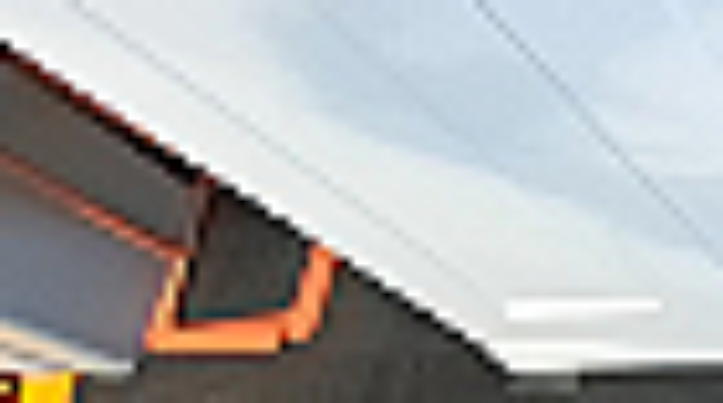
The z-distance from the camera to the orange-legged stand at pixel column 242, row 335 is 1.588 m.
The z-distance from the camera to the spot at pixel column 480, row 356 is 1.262 m.
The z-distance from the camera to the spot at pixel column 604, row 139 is 0.678 m.
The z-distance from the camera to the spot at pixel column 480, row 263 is 0.957 m.
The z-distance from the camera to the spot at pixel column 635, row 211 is 0.761 m.
